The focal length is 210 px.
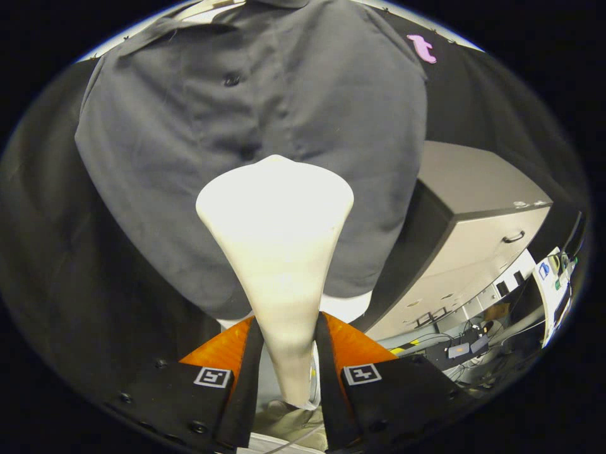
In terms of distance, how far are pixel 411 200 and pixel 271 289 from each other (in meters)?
0.28

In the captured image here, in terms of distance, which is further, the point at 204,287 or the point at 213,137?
the point at 204,287

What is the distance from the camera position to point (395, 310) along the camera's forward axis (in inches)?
17.55

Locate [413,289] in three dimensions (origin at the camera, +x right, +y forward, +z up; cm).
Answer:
(22.1, 34.9, -13.6)

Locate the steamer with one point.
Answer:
(276,252)

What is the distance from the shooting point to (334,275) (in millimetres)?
330

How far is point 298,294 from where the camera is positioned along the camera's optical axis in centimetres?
11.6

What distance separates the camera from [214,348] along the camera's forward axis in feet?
0.28

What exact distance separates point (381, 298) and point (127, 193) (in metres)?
0.56

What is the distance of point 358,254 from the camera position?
1.009 ft

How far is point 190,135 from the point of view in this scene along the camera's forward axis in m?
0.17

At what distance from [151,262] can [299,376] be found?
0.28 meters

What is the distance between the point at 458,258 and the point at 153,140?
1.546 feet

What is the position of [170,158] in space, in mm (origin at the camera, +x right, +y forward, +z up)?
(-136, 174, 85)

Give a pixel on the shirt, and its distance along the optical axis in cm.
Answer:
(258,125), 18.0 cm

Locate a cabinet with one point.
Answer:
(478, 214)

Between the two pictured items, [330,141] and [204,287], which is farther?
[204,287]

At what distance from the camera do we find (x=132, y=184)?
0.18 metres

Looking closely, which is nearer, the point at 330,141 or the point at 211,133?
the point at 211,133

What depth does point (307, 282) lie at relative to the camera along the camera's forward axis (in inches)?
4.69
